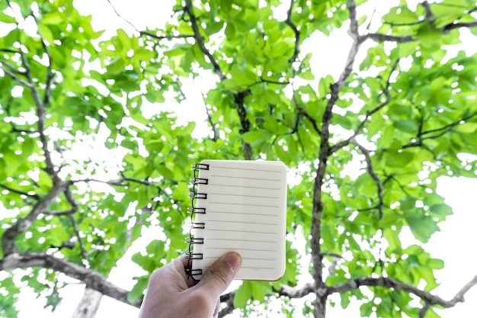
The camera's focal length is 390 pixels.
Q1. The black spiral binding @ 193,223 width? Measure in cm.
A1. 1.3

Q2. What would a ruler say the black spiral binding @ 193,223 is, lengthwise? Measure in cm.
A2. 9.6

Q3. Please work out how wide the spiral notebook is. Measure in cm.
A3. 8.1

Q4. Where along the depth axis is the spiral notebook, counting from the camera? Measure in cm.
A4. 33.9

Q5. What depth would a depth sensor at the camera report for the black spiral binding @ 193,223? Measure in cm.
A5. 32.9

